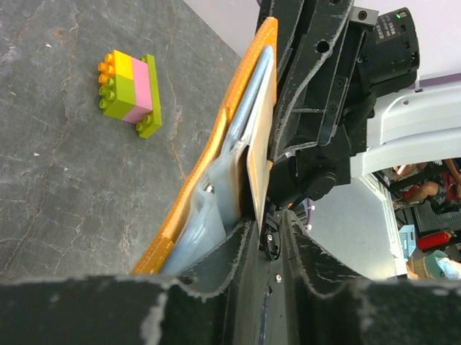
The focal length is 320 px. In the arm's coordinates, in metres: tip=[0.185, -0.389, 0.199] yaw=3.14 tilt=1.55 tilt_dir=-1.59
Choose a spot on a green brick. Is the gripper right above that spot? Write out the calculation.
Green brick: at (118, 102)
Where the gripper would land: (100, 301)
Offset right in the image: about -0.052 m (as if seen from straight overhead; perspective puts the point's pixel right of the landing spot)
Offset up in the image: about 0.175 m
Image right, in the arm's axes = (cos(yaw), sin(yaw)) = (cos(3.14), sin(3.14)) = (-1.000, 0.002)
Image up, in the arm's axes = (-sin(yaw), cos(yaw)) = (-0.002, -1.000)
Move = offset right * image right + offset up * image up = -0.052 * (-1.000, 0.002) + 0.175 * (-0.002, -1.000) = (0.052, -0.175) m
New position = tip + move = (0.185, -0.389) + (0.052, -0.175) = (0.237, -0.564) m
Distance to move = sqrt(0.052^2 + (-0.175)^2) = 0.183 m
Lined up (within 0.02 m)? 0.183 >= 0.02, so no
